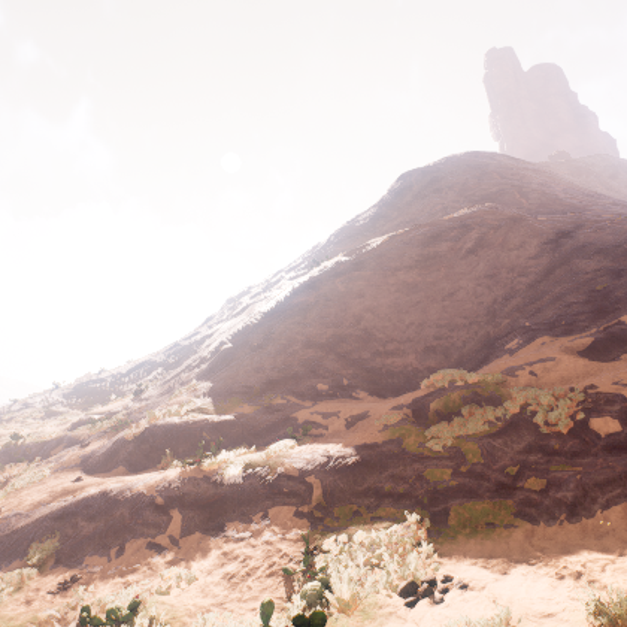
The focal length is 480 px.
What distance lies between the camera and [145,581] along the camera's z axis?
8.57 m

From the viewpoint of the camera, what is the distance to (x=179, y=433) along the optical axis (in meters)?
14.6

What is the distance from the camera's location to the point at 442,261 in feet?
62.8

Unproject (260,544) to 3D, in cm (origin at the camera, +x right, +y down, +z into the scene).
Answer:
(-89, 394, 868)

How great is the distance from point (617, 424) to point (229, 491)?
755 cm

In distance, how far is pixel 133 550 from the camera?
980 cm

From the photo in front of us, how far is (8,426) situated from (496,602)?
101 feet

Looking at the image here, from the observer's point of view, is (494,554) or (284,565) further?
(284,565)

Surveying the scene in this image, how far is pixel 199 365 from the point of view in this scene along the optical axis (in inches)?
848

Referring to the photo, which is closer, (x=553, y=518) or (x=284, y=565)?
(x=553, y=518)

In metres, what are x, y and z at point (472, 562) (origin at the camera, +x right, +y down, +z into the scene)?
(2.18, 3.35, 6.76)

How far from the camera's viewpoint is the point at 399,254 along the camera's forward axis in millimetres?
20376

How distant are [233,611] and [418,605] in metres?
2.62

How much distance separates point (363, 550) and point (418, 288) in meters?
12.6

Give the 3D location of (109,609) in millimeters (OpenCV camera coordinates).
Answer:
(-2884, 4178, 7316)

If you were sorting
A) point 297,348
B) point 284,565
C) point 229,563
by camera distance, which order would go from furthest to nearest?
point 297,348
point 229,563
point 284,565

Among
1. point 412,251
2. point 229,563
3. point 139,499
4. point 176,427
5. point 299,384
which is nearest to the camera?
point 229,563

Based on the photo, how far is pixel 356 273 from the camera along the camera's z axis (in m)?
20.8

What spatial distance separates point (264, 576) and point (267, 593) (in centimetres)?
44

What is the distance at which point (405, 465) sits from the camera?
9393 mm

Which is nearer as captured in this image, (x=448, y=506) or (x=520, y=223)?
(x=448, y=506)

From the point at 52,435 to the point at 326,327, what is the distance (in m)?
13.1

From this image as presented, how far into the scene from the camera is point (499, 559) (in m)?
6.65
